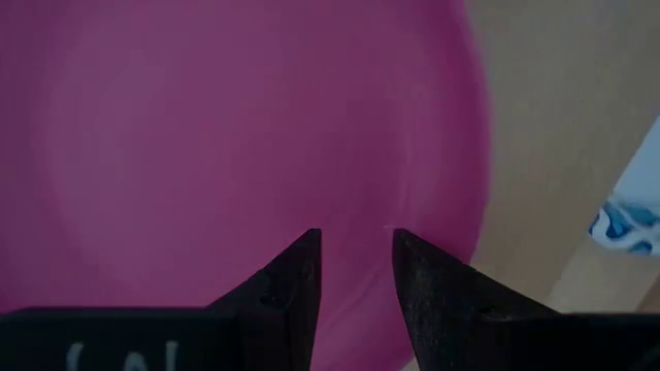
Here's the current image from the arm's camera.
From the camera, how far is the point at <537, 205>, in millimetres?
108 millimetres

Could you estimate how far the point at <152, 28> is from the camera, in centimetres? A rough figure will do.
11 centimetres

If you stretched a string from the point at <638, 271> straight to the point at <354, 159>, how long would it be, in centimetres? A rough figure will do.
26 centimetres

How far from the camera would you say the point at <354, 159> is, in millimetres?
122 millimetres

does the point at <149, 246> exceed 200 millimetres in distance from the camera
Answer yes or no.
no

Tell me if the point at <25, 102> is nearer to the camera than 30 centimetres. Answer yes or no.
yes

